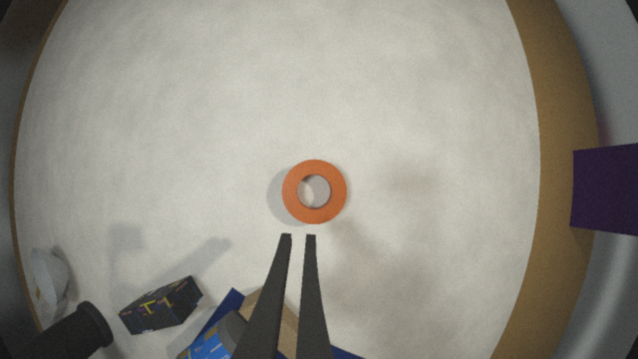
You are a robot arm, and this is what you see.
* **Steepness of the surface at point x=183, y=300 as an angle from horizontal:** 90°
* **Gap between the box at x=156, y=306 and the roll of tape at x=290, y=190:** 5.5 inches
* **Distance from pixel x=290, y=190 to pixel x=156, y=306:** 6.9 inches
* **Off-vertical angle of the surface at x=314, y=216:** 90°
